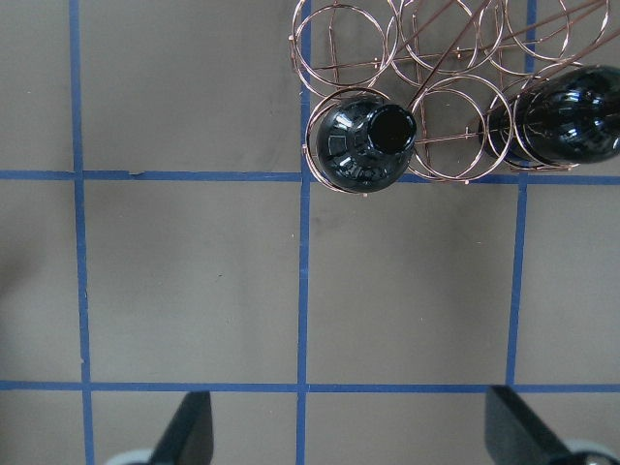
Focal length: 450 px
Question: right shift needed to reach the basket at pixel 437,59?
Answer: Yep.

Question: How far forward, along the gripper's axis, is the basket at pixel 437,59 from the tips of the jaws?
Answer: 33.5 centimetres.

Question: As the gripper's camera sees it, which way, up or down, to aim at the basket at pixel 437,59?
Answer: Up.

